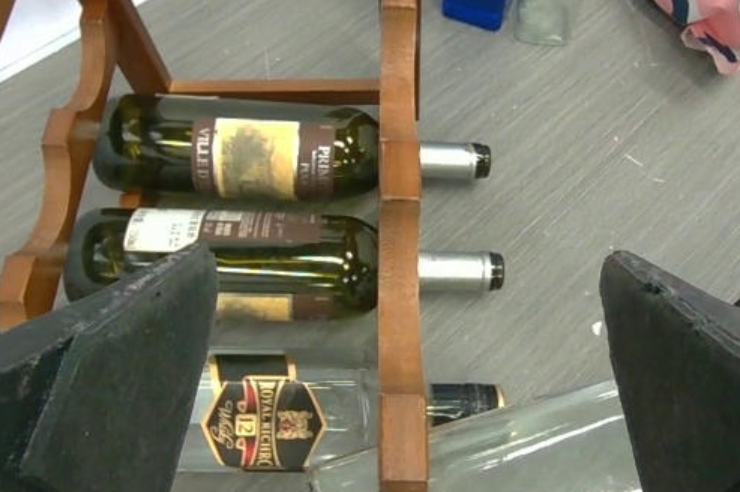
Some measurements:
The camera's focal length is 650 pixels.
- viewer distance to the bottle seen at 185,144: 46 cm
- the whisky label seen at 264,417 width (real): 7 cm
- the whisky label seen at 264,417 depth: 38 cm
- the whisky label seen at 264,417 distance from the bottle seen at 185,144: 20 cm
